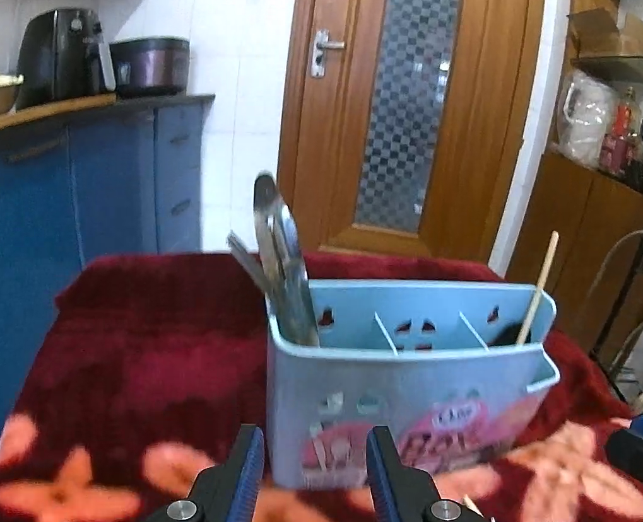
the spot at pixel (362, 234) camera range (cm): 149.5
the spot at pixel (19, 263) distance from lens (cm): 52.0
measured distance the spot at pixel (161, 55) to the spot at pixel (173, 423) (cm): 118.4
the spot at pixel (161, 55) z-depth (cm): 104.1
